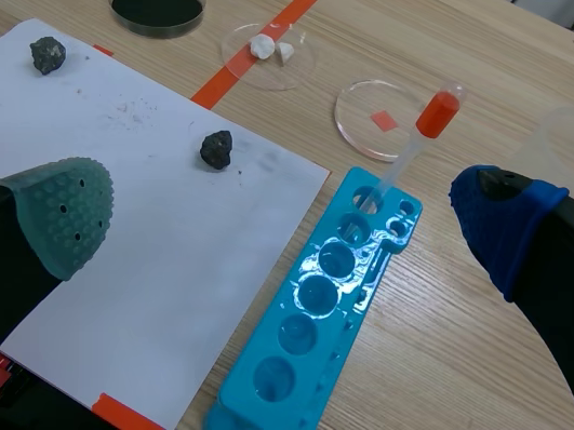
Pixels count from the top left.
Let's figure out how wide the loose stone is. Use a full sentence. The estimated width of the loose stone is 0.025 metres.
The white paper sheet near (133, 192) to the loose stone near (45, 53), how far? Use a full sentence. The loose stone lies at a distance from the white paper sheet of about 0.141 metres.
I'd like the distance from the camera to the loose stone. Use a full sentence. Relative to the camera, the loose stone sits at a depth of 0.332 metres.
